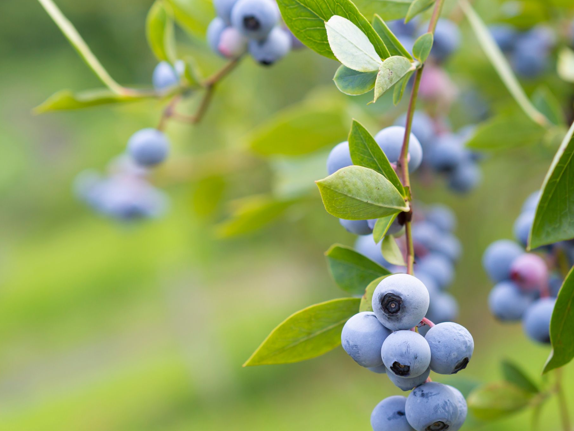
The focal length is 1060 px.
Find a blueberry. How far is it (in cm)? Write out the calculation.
Location: (436, 408)
Edges: (405, 404), (466, 413)
Span in pixels = sqrt((466 - 405)**2 + (413 - 404)**2) = 62 px
Real span ~ 1.5 cm
Distance from the camera = focal length * real span / span in pixels = 1060 * 1.5 / 62 = 25.6 cm
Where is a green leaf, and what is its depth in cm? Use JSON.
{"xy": [570, 183], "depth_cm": 25.6}
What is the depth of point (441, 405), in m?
0.257
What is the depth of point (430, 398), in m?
0.257
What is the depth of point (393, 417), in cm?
27.0
